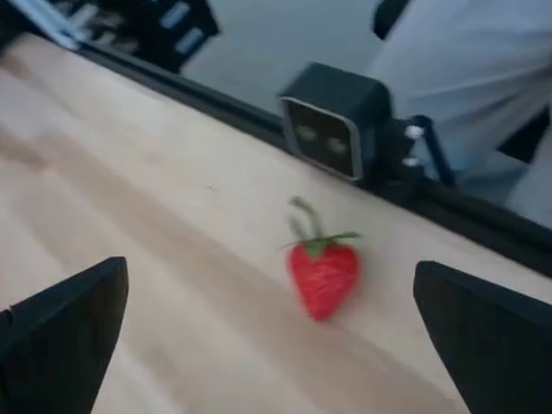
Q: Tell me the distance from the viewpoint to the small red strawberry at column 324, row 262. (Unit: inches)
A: 6.8
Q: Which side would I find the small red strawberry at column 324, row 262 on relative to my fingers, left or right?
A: right
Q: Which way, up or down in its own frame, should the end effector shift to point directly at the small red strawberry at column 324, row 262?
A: down
